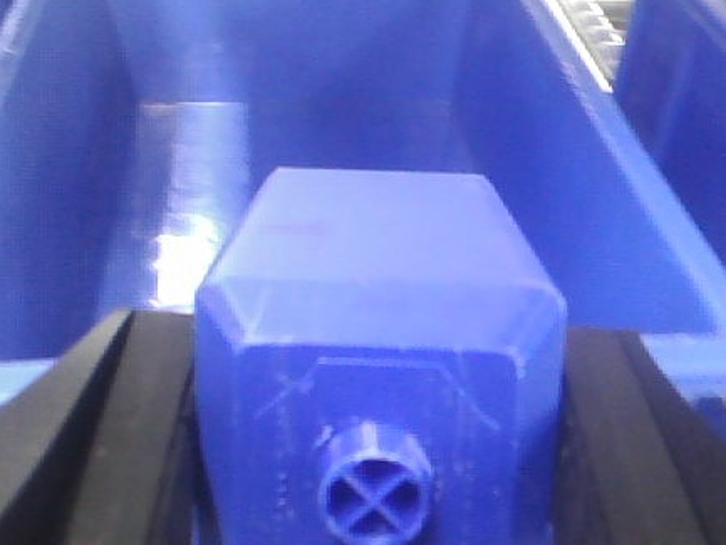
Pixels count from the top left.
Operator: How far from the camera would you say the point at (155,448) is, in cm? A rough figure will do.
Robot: It's 9 cm away.
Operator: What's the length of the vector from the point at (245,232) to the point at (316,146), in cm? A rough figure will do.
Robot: Around 60 cm.
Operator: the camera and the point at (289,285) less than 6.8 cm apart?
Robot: no
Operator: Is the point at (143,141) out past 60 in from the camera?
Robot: no
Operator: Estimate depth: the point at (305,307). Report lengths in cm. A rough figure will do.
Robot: Roughly 9 cm.
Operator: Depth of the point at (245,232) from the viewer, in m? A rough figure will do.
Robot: The camera is 0.11 m from the point at (245,232).
